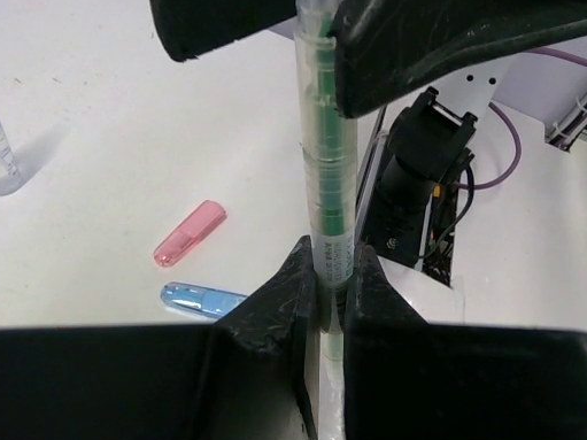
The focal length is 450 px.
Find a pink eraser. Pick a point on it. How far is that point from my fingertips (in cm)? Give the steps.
Where the fingertips would meet: at (338, 252), depth ≈ 14.9 cm
Pink eraser: at (210, 214), depth ≈ 45.7 cm
Forward = object depth - fingertip depth = 45.7 - 14.9 = 30.8 cm
Right of the fingertips ≈ -14.3 cm
Down from the fingertips ≈ -0.4 cm
Distance = √(forward² + right² + down²) = √(30.8² + (-14.3)² + (-0.4)²) = 34.0 cm
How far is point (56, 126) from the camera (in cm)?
47.6
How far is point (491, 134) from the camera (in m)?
0.718
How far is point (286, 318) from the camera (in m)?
0.083
